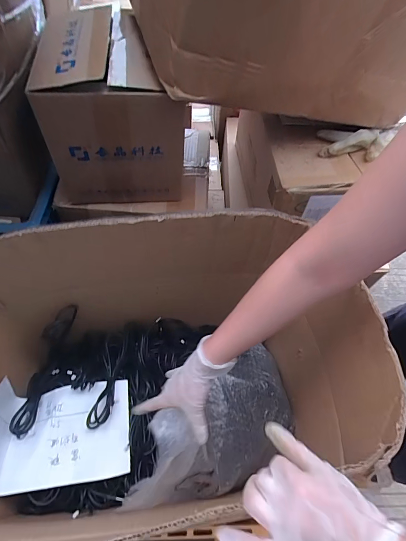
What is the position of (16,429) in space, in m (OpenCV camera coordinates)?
(-0.329, 0.280, 0.544)

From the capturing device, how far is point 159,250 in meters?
0.513

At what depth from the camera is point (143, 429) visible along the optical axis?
1.983ft

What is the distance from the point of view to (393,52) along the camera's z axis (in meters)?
0.437

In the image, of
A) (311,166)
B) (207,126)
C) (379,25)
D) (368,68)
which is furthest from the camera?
(207,126)

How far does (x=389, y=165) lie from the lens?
24.9 centimetres

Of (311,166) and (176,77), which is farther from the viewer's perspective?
(311,166)

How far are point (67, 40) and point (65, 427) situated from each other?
63.1cm

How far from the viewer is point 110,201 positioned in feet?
1.960

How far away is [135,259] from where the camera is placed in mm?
526

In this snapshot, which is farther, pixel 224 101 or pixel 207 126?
pixel 207 126

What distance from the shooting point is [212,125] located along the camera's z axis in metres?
0.979

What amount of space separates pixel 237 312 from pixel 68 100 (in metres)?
0.359

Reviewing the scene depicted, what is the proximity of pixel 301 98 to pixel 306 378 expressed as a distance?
0.439 metres

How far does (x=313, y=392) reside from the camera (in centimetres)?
51.3

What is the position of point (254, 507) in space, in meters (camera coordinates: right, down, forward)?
(0.044, 0.203, 0.268)

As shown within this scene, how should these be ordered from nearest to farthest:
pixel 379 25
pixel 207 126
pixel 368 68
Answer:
pixel 379 25, pixel 368 68, pixel 207 126

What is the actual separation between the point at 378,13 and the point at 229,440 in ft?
2.065

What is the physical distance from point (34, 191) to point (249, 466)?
0.627 m

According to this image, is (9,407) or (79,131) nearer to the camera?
(79,131)

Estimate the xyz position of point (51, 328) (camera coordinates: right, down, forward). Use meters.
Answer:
(-0.281, 0.107, 0.577)

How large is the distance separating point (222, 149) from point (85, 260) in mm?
661

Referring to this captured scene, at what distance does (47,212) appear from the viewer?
590 millimetres
